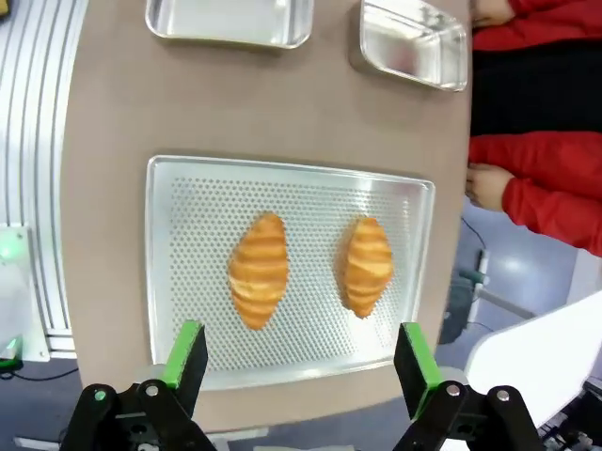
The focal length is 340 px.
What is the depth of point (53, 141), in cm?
41.7
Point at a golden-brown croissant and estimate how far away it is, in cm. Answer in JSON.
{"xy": [259, 269], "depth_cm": 38.9}
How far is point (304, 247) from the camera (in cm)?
45.1
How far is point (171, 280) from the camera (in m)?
0.395
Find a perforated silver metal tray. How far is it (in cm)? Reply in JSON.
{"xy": [188, 193], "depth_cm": 38.5}
